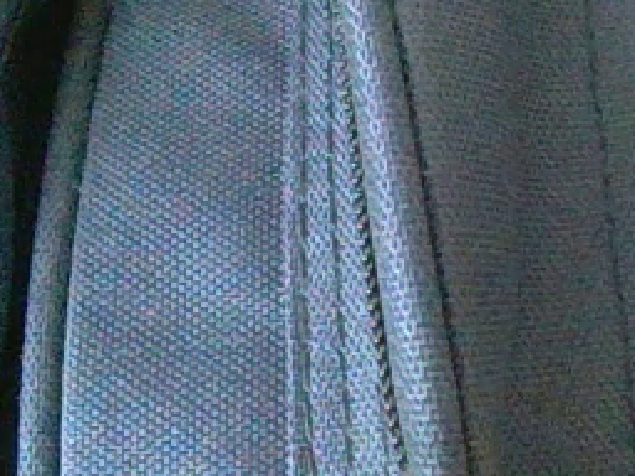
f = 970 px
Where along the depth axis is the surface at 544,137, counting from the camera? Looks like 11.7 cm.
Which is farther away in this picture, the surface at 383,189 or the surface at 194,162? Probably the surface at 194,162.
The surface at 152,159 is how far from the camera? Roughly 13.3 cm.
Give me the direct distance from the surface at 440,335 to the surface at 544,137. Straight line: 3.9 cm.
